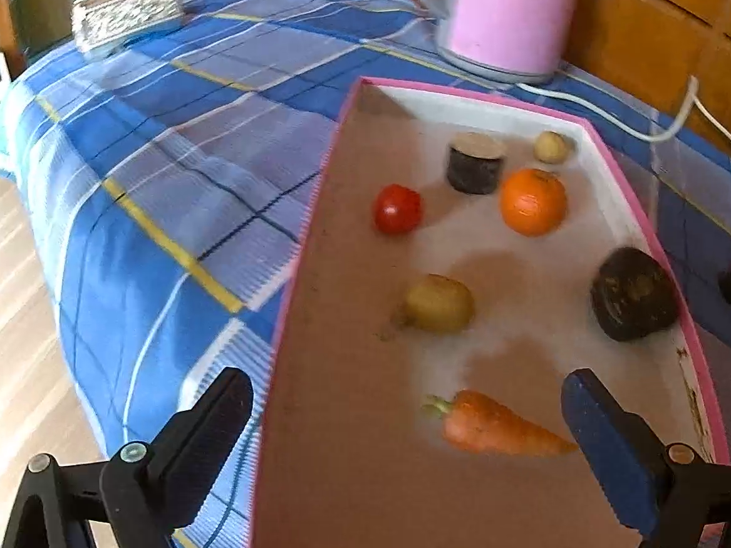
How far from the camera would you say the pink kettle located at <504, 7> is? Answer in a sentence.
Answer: Along the camera's viewing axis, the pink kettle located at <504, 7> is 303 millimeters out.
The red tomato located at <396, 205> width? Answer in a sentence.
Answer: To fit around the red tomato located at <396, 205>, the fingers should spread 24 millimeters.
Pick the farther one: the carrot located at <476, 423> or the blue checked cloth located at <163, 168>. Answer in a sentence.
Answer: Depth comparison of the carrot located at <476, 423> and the blue checked cloth located at <163, 168>: the farther is the blue checked cloth.
